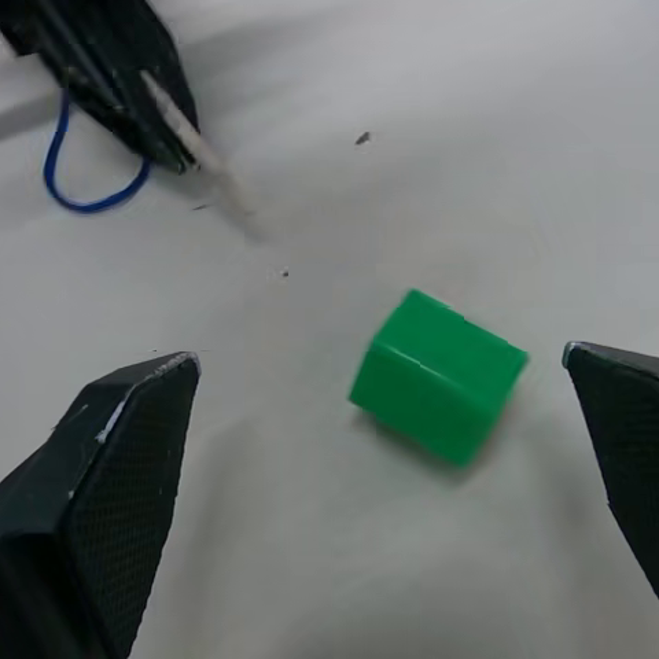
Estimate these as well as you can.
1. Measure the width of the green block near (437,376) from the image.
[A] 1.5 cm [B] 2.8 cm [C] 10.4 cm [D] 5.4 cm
[B] 2.8 cm
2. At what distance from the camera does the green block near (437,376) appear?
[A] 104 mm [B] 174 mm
[A] 104 mm
